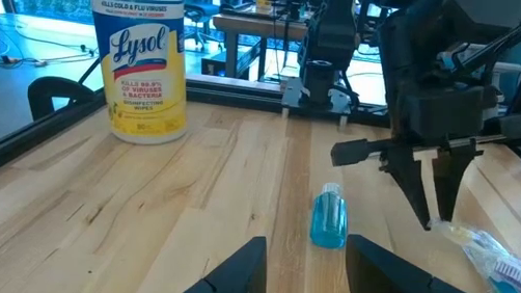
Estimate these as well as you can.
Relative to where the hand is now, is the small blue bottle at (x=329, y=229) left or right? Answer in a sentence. To reach the small blue bottle at (x=329, y=229), the hand has to go right.
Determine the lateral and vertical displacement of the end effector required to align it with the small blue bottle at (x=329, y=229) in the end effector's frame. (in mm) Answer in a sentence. In the tool frame, pointing the fingers straight at the small blue bottle at (x=329, y=229) calls for a shift of 38 millimetres to the right and 91 millimetres down.
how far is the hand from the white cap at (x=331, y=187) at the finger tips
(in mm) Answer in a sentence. The white cap at (x=331, y=187) is located 284 millimetres from the end effector's fingertips.
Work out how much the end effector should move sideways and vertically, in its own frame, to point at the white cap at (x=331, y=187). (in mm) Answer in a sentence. Aligning the claw with the white cap at (x=331, y=187) in the end effector's frame takes 49 millimetres to the right and 74 millimetres down.
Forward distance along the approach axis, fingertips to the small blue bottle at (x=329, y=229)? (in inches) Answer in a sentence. The small blue bottle at (x=329, y=229) lies ahead of the gripper tips, along the gripper axis, by 7.7 inches.
